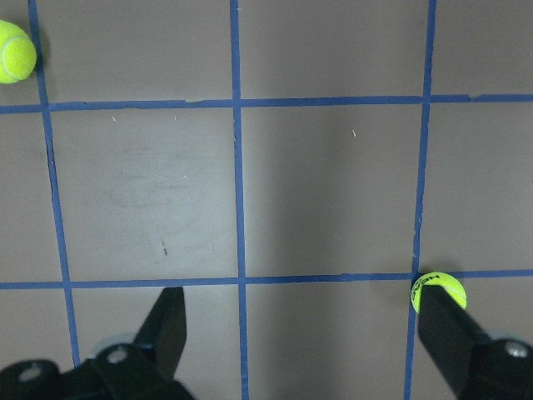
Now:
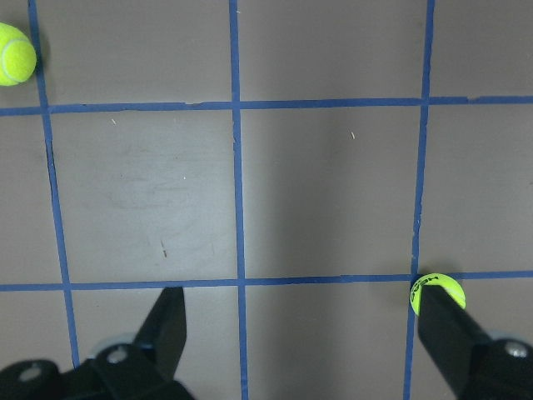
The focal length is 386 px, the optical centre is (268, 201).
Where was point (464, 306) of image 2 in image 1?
[464, 305]
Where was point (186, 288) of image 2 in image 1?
[186, 287]
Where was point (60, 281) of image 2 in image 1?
[60, 279]
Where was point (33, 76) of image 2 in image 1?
[33, 73]
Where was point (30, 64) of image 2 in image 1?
[30, 62]
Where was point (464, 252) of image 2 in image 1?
[465, 250]
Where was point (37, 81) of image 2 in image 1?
[37, 78]
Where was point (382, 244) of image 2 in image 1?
[383, 243]
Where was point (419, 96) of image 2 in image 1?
[420, 94]
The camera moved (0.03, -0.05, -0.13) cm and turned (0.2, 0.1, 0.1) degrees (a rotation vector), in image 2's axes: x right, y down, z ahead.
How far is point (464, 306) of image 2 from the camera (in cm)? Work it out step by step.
In image 1: (464, 305)
Lens distortion: small
Without the rotation = (464, 305) rotated by (-0.2, -0.1, -0.1) degrees = (464, 306)
Disparity in x = 464 - 464 = 0 px, too small to triangulate
Depth ≈ 51.4 cm
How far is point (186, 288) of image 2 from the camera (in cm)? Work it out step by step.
In image 1: (186, 287)
Lens distortion: small
Without the rotation = (186, 287) rotated by (-0.2, -0.1, -0.1) degrees = (185, 289)
Disparity in x = 185 - 186 = -1 px, too small to triangulate
Depth ≈ 52.5 cm
